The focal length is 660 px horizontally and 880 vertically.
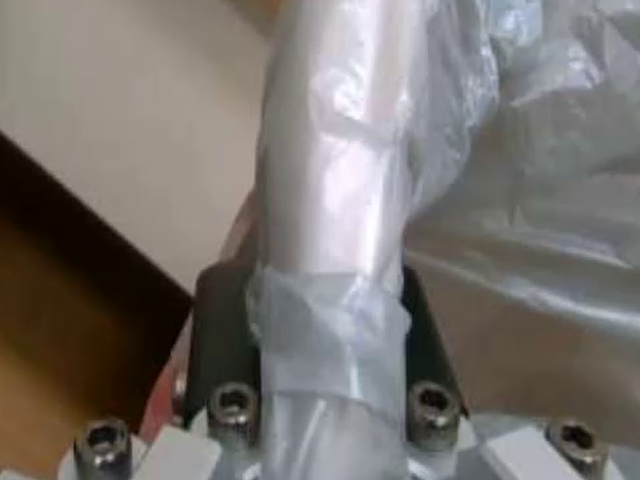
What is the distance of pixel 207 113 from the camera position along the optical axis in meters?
0.330

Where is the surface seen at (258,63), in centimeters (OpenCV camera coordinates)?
(-3.0, -6.4, 31.7)

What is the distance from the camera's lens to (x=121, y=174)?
34.9 cm

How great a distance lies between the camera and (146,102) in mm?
330

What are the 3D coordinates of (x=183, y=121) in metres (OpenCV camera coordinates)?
(-0.071, -0.046, 0.333)

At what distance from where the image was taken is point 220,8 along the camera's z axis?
12.06 inches

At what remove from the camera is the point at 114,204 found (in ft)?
1.172

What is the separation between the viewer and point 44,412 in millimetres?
547

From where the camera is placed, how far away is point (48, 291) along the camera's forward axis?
2.024ft

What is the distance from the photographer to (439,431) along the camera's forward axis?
0.100 m

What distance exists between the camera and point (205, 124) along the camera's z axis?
33.3 centimetres

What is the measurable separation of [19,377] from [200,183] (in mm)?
303

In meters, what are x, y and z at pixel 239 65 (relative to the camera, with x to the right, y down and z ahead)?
(-0.040, -0.064, 0.319)

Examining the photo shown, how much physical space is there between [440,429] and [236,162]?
0.836 feet

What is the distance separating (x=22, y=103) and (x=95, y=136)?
0.138 feet
